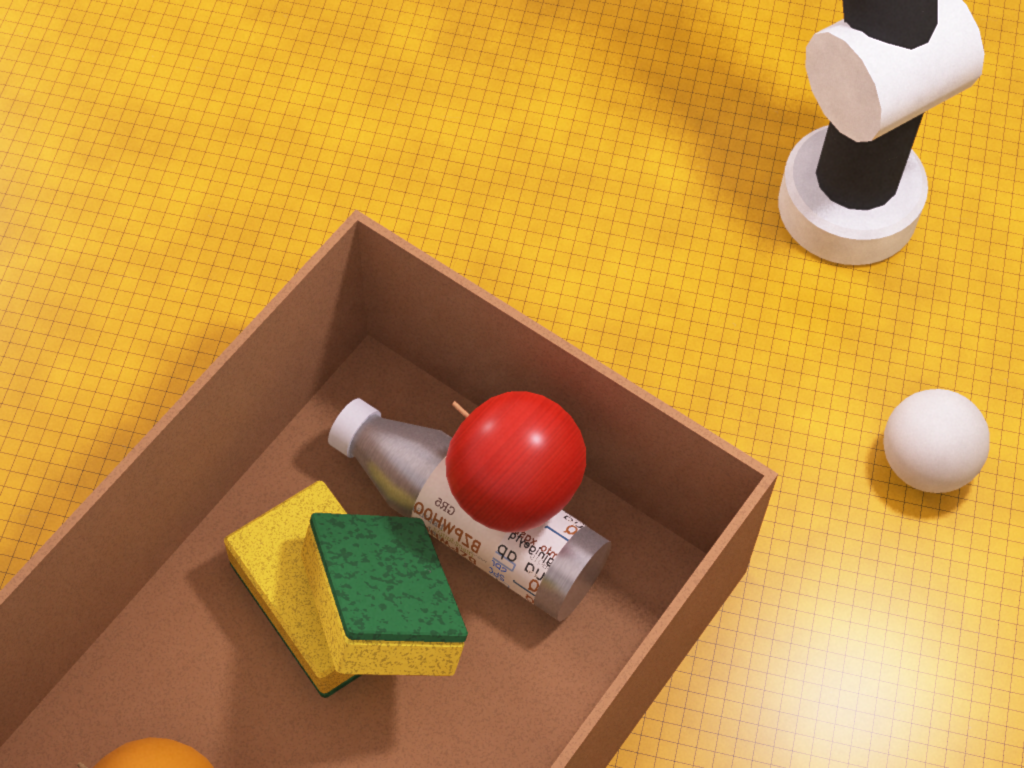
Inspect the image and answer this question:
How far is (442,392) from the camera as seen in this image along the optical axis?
105.3 cm

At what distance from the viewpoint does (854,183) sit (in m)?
1.060

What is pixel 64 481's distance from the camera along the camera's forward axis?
1025 millimetres

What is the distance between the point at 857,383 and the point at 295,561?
33.9cm

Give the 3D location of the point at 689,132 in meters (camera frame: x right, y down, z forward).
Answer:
(0.110, -0.156, 1.150)

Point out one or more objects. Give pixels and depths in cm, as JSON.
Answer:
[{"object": "bottle", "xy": [423, 492], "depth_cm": 97.4}, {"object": "sponge", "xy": [382, 595], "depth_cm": 91.0}]

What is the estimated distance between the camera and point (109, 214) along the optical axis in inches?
43.76

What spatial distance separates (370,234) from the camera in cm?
97.2

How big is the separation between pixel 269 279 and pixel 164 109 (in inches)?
5.64

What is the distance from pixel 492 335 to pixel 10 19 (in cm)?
42.7

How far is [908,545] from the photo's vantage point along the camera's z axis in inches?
40.02

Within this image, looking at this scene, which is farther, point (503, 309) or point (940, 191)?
point (940, 191)

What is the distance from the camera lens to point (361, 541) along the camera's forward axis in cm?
94.3

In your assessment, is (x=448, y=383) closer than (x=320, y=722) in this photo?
No

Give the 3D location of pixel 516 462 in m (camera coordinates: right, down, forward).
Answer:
(0.002, 0.038, 0.903)

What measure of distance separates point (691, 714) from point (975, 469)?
203 millimetres

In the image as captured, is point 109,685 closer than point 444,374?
Yes

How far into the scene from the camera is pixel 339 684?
3.147 ft
